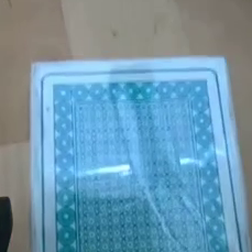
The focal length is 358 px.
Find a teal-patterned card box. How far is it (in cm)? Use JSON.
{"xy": [134, 192], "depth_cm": 12.5}
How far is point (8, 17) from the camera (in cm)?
14.5
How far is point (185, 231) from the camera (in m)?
0.122
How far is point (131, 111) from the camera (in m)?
0.133
